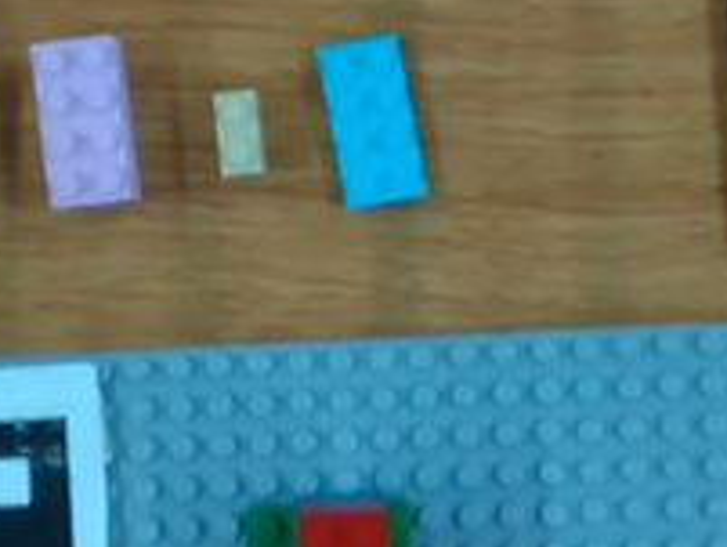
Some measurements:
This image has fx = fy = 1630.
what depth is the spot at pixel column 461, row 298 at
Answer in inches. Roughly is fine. 13 inches
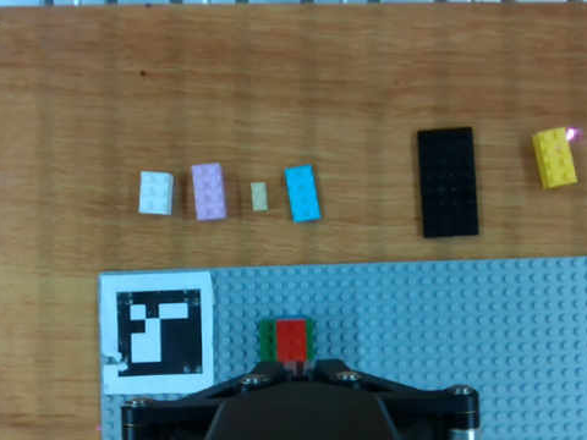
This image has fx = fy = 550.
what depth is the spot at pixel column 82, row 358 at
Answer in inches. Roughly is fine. 13 inches
